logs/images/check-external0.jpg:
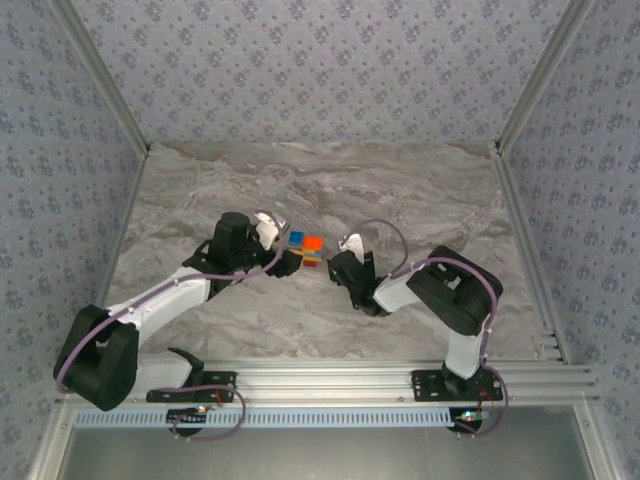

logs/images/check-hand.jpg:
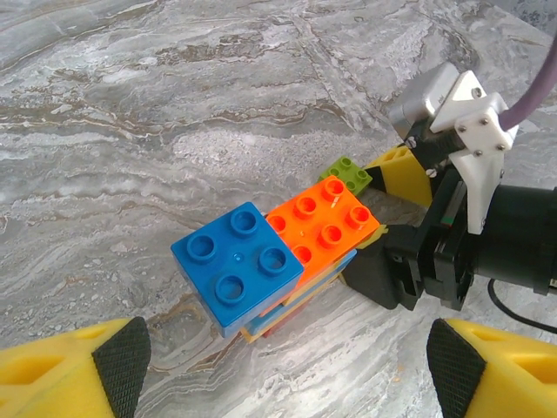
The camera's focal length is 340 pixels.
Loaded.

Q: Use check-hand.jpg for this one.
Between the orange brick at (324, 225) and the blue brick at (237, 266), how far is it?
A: 0.048 metres
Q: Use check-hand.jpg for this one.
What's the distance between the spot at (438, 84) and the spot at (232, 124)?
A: 0.188 metres
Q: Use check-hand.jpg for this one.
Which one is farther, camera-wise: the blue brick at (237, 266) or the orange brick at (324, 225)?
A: the orange brick
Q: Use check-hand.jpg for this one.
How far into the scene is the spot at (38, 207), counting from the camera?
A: 0.237 metres
